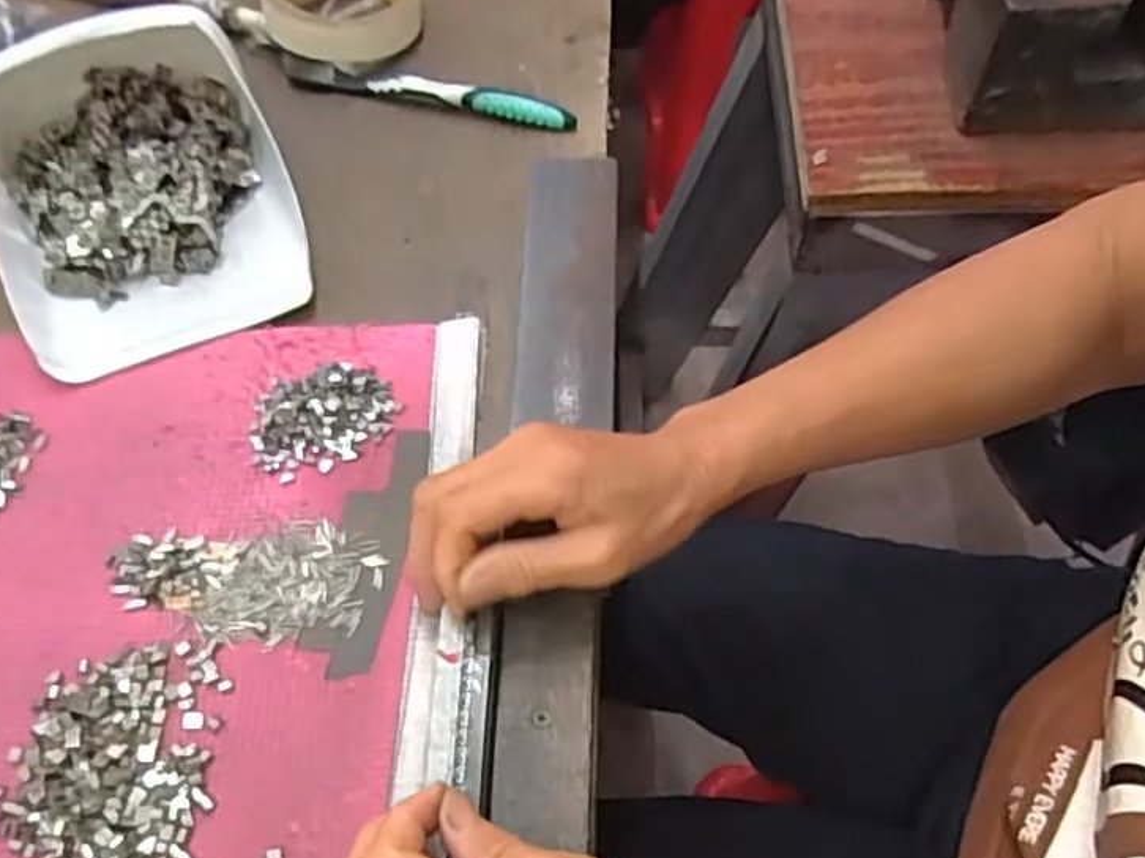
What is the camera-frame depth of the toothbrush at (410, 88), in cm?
55.1
